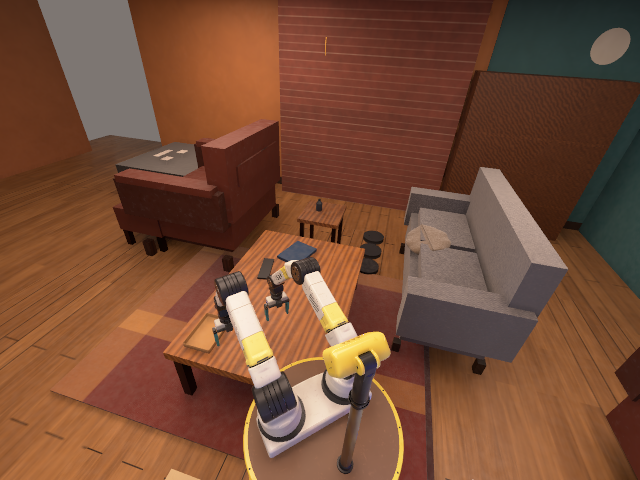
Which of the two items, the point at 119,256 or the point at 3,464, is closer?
the point at 3,464

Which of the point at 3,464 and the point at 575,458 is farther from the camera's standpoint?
the point at 575,458

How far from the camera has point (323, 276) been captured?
8.062ft

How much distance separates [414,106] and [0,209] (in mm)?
5655

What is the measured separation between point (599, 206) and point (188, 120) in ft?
20.523

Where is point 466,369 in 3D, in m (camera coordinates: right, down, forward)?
(1.145, 1.012, 2.344)

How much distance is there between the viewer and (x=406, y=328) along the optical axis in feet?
6.752

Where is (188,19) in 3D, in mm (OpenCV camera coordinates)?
(-1872, -3138, 4268)

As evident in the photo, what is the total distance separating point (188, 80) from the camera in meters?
4.729

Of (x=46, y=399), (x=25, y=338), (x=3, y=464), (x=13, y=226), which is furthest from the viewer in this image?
(x=13, y=226)

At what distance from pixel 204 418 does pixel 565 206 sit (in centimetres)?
455.9

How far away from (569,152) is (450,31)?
195.4 cm

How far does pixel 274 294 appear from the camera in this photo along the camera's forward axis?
5.201ft

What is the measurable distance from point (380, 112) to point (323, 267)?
8.202ft

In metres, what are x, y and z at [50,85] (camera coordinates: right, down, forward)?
(-4.726, -2.709, 5.259)

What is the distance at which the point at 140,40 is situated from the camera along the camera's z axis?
460.2 cm

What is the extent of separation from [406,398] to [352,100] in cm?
350.8

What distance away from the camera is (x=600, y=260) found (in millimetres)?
3713

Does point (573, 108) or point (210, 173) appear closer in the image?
point (210, 173)

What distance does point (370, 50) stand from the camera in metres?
3.634

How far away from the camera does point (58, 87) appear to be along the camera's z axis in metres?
5.384

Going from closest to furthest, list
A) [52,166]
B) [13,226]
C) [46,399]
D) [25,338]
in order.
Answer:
[46,399] < [25,338] < [13,226] < [52,166]

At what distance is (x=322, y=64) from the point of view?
384.9 cm
